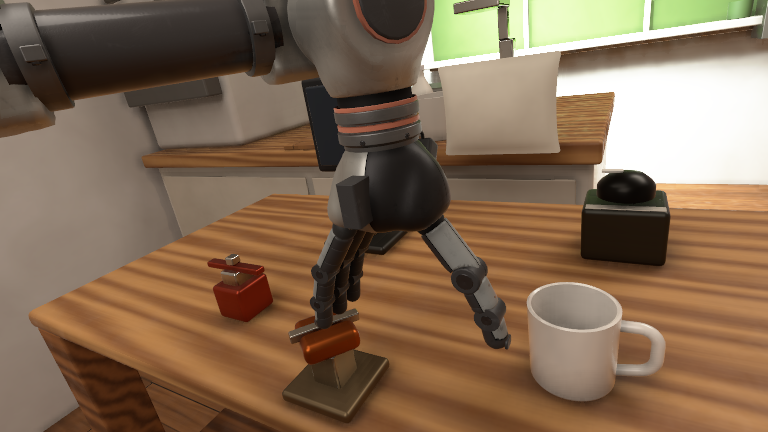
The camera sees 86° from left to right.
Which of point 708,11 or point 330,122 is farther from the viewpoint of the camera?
point 708,11

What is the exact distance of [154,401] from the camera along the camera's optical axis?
5.789 ft

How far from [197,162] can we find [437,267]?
4.676ft

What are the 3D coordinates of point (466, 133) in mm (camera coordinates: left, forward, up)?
(-203, 1010, 203)

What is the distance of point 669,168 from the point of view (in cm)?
315.6

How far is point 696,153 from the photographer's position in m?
3.04

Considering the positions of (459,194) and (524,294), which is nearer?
(524,294)

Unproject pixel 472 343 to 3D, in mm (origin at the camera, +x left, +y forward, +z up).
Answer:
(-106, 494, -153)

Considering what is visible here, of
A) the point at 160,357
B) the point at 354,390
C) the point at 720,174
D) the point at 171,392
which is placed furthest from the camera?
the point at 720,174

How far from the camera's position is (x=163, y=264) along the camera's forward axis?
2.833 ft

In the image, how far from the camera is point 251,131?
176.9 cm

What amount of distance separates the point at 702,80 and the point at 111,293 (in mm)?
3612

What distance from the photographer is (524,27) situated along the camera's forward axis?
125.84 inches

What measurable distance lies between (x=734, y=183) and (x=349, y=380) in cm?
366.4

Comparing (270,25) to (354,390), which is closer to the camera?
(270,25)

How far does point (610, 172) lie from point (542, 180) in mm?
522

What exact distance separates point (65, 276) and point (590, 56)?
355.5cm

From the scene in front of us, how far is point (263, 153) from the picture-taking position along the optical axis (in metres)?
1.54

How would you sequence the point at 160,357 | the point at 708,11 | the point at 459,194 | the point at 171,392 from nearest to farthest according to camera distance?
the point at 160,357, the point at 459,194, the point at 171,392, the point at 708,11

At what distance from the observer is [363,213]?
0.880ft

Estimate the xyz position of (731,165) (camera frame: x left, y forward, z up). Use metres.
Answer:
(-2.512, 2.965, 0.365)

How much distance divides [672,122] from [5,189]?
153.88 inches

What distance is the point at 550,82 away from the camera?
88.6 cm
